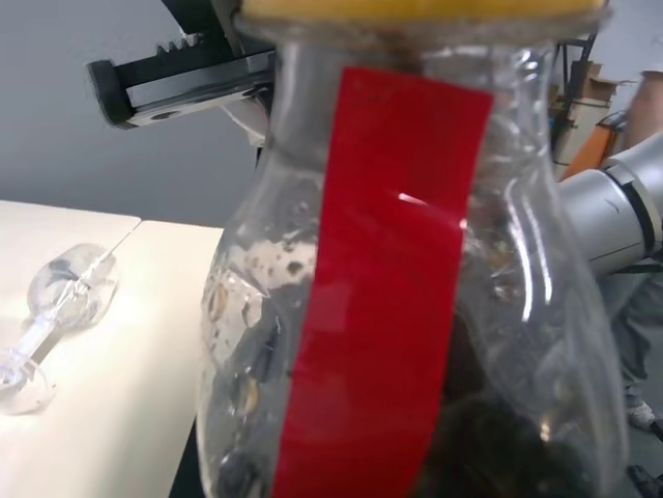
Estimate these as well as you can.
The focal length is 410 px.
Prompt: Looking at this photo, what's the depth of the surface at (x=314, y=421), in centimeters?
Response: 6.5

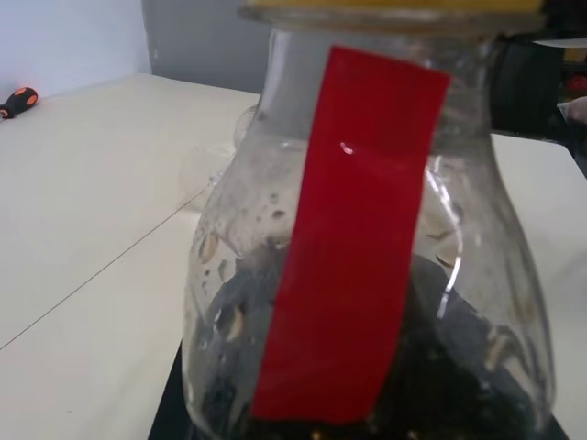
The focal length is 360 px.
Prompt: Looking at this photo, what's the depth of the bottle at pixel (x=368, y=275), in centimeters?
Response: 6.7

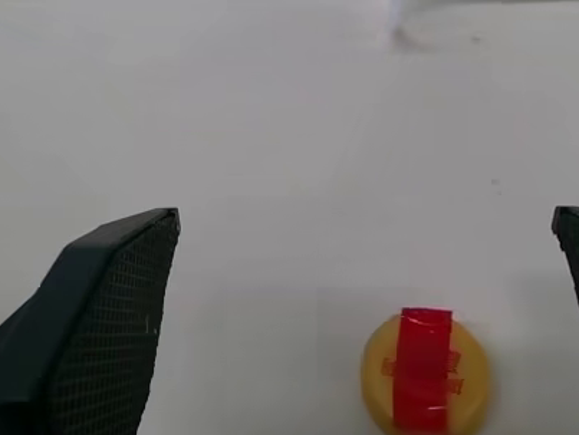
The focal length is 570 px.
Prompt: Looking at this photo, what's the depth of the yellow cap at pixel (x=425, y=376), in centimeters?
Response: 13.1

